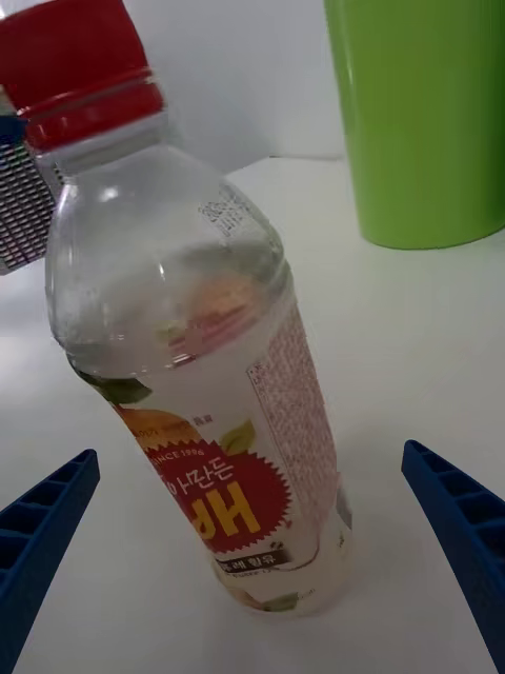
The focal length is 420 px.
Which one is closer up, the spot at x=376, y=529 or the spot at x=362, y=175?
Looking at the spot at x=376, y=529 and the spot at x=362, y=175, what sits nearer the lens is the spot at x=376, y=529.
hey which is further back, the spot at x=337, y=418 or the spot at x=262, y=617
Of the spot at x=337, y=418 and the spot at x=262, y=617, the one farther from the camera is the spot at x=337, y=418.
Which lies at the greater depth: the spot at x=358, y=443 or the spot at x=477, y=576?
Looking at the spot at x=358, y=443 and the spot at x=477, y=576, the one further back is the spot at x=358, y=443.
